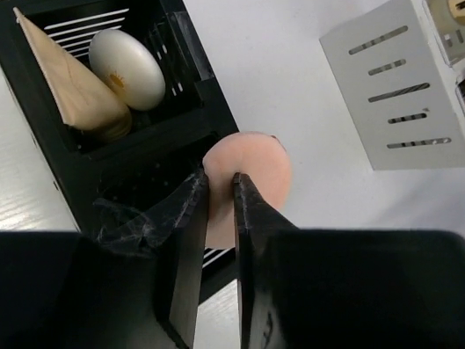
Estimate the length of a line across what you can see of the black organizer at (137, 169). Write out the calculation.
Real span ≈ 10.6 cm
Opposite edges: (29, 123), (202, 44)
Span in the image = √((202 − 29)² + (123 − 44)²) = 190 px
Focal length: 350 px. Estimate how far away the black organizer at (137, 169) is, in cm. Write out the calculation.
Depth = focal length × real span / span in the image = 350 × 10.6 / 190 = 19.5 cm
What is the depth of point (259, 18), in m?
0.399
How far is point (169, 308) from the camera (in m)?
0.067
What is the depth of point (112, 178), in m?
0.181
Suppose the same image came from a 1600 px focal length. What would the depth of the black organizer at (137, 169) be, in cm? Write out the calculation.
Depth = focal length × real span / span in the image = 1600 × 10.6 / 190 = 89.3 cm
